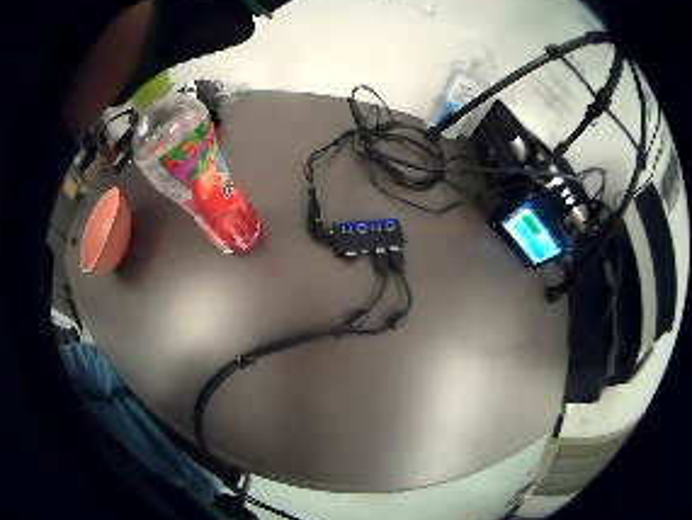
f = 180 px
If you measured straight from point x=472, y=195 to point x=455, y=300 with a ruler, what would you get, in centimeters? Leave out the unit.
21.5
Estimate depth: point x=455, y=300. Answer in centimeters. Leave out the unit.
22.6
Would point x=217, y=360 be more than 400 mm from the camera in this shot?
No.
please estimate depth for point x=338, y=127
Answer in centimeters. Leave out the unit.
32.5
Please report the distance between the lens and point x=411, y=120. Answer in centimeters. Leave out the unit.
36.5
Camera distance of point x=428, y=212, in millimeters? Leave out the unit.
274
